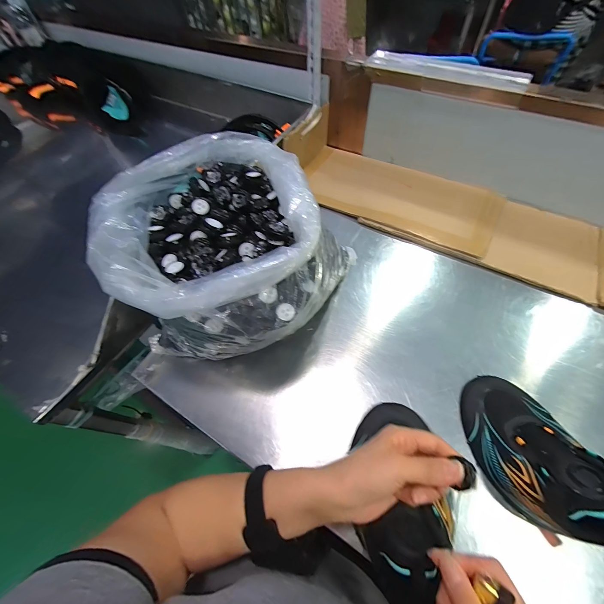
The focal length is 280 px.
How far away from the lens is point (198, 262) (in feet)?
1.046

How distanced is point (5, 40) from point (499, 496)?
201.0cm

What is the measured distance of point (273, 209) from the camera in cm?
37.6

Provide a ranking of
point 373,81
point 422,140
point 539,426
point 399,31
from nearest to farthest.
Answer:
point 539,426, point 373,81, point 422,140, point 399,31

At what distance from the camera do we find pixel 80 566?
7.77 inches

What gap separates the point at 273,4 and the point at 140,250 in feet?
8.577

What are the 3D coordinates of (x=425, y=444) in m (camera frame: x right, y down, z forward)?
(0.120, 0.138, 0.273)

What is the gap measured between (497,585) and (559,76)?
248.0cm

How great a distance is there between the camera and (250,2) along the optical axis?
1.932 meters

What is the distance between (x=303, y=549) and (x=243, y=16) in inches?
115.26

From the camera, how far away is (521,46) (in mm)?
1374

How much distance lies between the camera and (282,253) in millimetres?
284

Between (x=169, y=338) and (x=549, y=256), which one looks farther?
(x=549, y=256)

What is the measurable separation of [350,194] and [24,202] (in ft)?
4.617

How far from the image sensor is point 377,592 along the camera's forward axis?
1.183 feet

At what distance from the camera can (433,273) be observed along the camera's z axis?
20.69 inches

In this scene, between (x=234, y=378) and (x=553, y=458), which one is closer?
(x=553, y=458)

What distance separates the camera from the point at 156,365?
18.19 inches

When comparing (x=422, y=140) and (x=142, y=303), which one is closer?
(x=142, y=303)

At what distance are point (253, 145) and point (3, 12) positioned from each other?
154.4 cm

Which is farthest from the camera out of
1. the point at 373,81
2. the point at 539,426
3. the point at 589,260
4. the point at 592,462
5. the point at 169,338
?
the point at 373,81

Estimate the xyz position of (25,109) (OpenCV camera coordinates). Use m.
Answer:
(-1.156, -0.805, 1.173)

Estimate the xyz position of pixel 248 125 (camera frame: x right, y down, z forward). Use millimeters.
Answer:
(-123, -406, 646)
